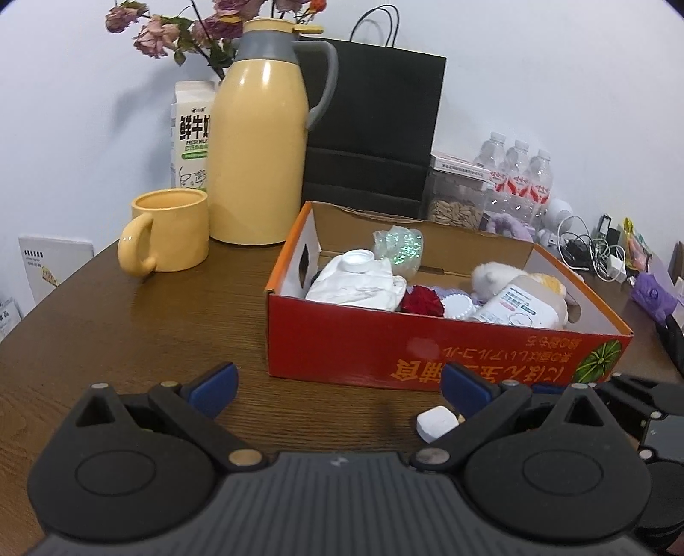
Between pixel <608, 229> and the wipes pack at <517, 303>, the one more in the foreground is the wipes pack at <517, 303>.
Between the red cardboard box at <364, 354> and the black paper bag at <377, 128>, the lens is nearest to the red cardboard box.
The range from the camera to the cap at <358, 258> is 29.5 cm.
